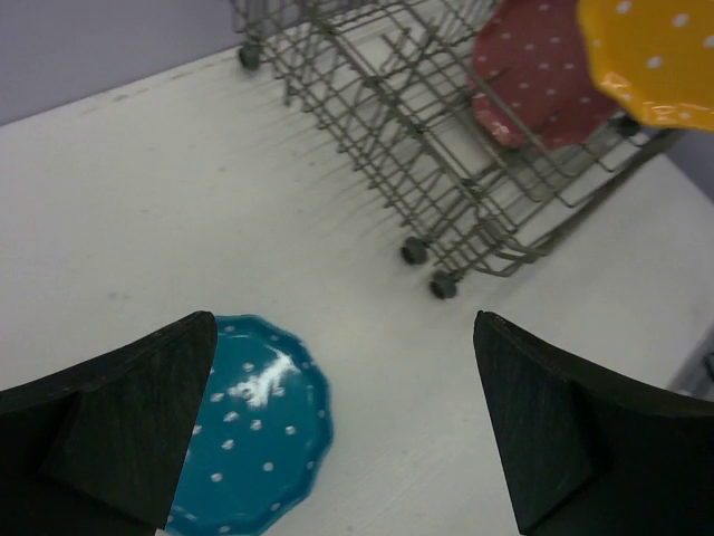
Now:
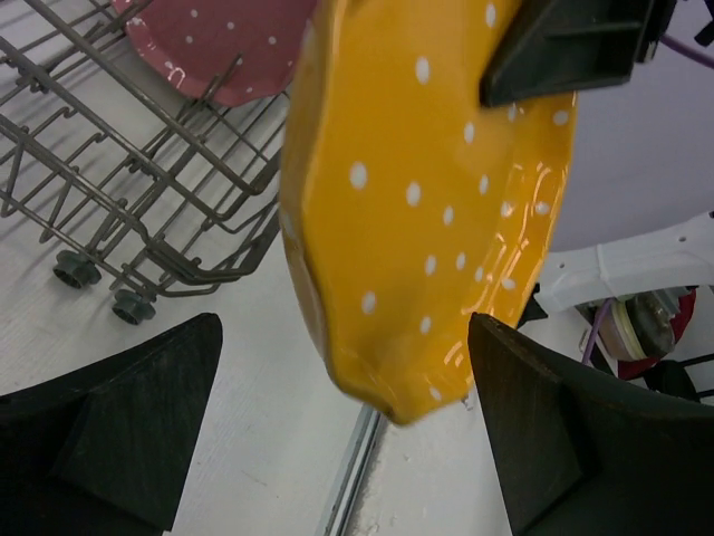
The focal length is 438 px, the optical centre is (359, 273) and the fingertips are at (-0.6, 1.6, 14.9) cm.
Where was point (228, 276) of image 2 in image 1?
[530, 255]
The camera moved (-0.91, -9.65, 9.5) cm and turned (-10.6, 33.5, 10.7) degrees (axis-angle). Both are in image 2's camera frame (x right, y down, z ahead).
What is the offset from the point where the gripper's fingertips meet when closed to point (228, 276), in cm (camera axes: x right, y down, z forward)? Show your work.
Match in image 1: (530, 255)
Lens distortion: small
Corrected for the turn = (530, 255) rotated by (10.6, -33.5, -10.7) degrees = (252, 166)
Disparity in y = 166 - 276 = -110 px
Pixels from centre = 166 - 273 = -107 px
Depth = (focal length * move down - pixels from centre * move ahead) / disparity = (438 * (-9.65) - (-107) * 9.5) / (-110) = (-4226.7 - (-1016.5)) / (-110) = -3210.2 / (-110) = 29.2 cm
Right of the camera = (x - centre x) * depth / focal length = (228 - 359) * 29.2 / 438 = -8.7 cm
Down from the camera = (y - centre y) * depth / focal length = (276 - 273) * 29.2 / 438 = 0.2 cm
Offset = (right, down, depth) - fingertips = (-8.7, 0.2, 29.2) - (-0.6, 1.6, 14.9) = (-8.1, -1.4, 14.3) cm
Between the fingers? no
